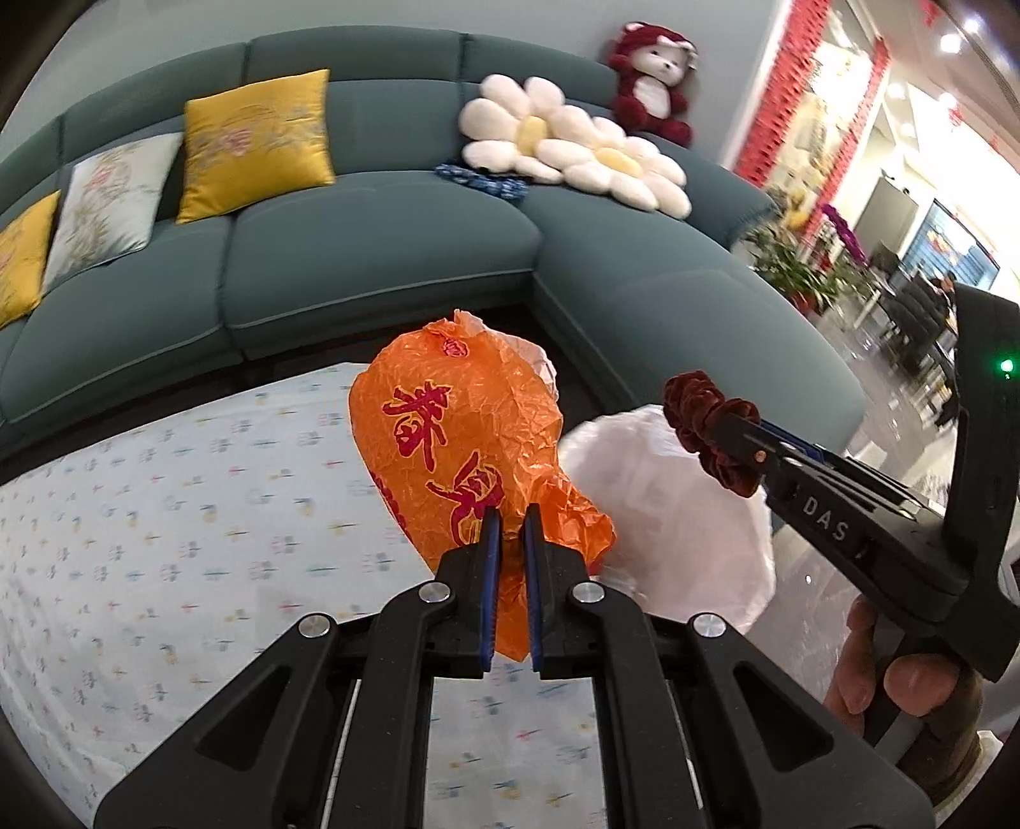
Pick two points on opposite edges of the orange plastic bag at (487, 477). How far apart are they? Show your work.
Real span ≈ 6.7 cm
Endpoints: (407, 534), (561, 427)
Span in the image = √((561 − 407)² + (534 − 427)²) = 188 px
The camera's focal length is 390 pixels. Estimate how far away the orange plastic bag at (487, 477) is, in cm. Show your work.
Depth = focal length × real span / span in the image = 390 × 6.7 / 188 = 13.9 cm
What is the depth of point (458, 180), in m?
0.892
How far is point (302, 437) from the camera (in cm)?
33.2
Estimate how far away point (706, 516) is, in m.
0.402
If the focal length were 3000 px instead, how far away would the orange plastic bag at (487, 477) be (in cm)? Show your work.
Depth = focal length × real span / span in the image = 3000 × 6.7 / 188 = 106.9 cm
